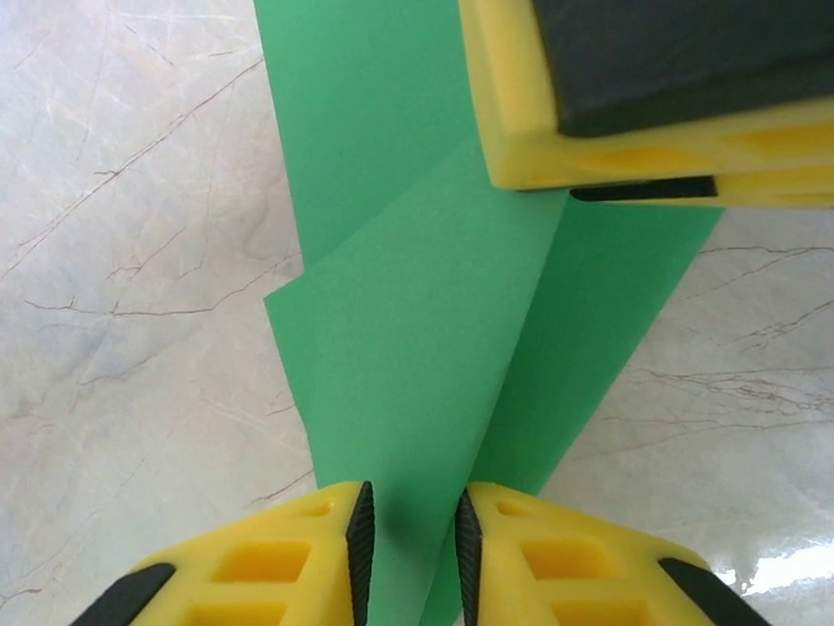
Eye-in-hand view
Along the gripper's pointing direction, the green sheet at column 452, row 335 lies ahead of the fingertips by 0.4 inches.
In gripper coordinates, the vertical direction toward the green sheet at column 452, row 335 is up.
